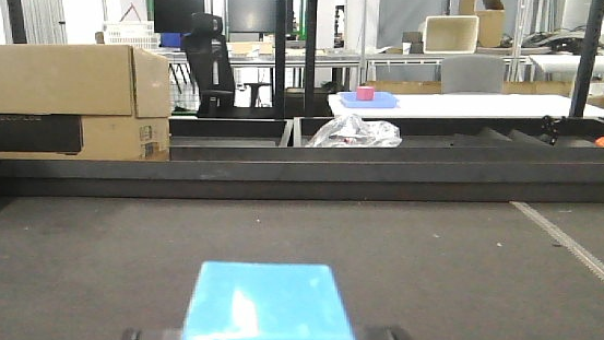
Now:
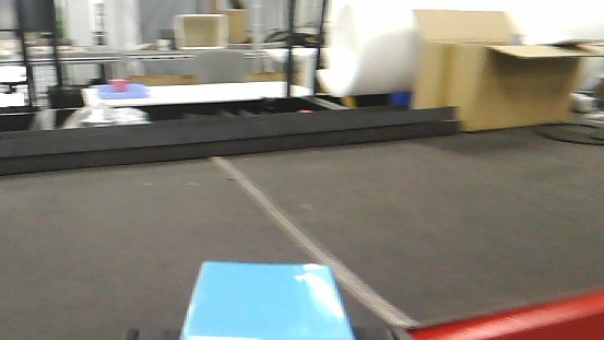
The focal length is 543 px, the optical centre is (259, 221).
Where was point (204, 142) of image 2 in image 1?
[504, 182]
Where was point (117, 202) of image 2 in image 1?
[403, 259]
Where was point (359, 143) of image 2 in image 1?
out of view
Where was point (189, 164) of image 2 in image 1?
[482, 209]
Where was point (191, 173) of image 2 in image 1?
[490, 224]
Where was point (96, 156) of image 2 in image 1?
[367, 188]
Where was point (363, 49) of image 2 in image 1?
out of view
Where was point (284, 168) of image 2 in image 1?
out of view
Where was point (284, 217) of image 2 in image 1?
out of view
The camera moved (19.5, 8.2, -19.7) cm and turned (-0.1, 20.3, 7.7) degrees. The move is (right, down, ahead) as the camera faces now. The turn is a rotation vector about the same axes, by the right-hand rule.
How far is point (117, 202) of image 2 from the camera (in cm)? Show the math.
In image 1: (403, 259)
Lens distortion: small
With the camera's turn undone = (403, 259) rotated by (0.1, -20.3, -7.7) degrees = (211, 251)
Disparity in x = 211 - 117 = 94 px
Pixels from centre = 211 - 259 = -48 px
Depth = (focal length × move right - pixels from centre × move ahead) / disparity = (543 × 19.5 - (-48) × (-19.7)) / 94 = (10588.5 - 945.6) / 94 = 9642.9 / 94 = 102.6 cm
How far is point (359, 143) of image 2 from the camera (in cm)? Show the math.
In image 1: out of view, so can't triangulate
Depth by eye ≈ 146.6 cm
